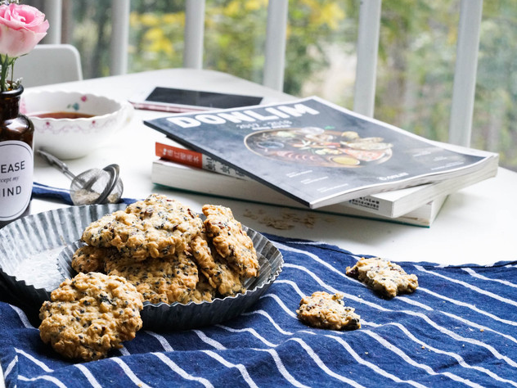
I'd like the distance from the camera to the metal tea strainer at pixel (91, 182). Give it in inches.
38.8

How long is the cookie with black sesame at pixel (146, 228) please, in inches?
3.4

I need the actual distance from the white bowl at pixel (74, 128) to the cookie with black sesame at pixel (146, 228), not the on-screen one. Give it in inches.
12.6

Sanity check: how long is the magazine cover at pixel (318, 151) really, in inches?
13.2

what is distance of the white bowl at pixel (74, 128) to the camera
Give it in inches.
42.3

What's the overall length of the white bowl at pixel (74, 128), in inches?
4.3

